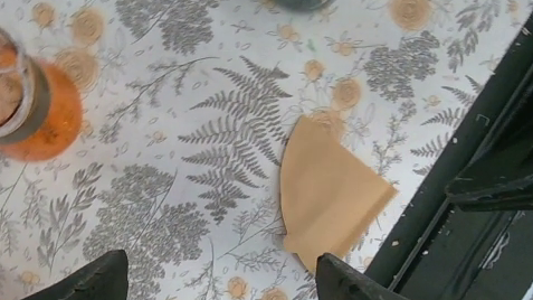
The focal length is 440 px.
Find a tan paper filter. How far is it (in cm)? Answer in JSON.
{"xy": [333, 196], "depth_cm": 42.4}
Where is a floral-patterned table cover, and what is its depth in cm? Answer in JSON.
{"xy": [194, 73], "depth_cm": 40.4}
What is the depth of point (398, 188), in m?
0.434
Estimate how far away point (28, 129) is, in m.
0.303
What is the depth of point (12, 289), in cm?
39.5
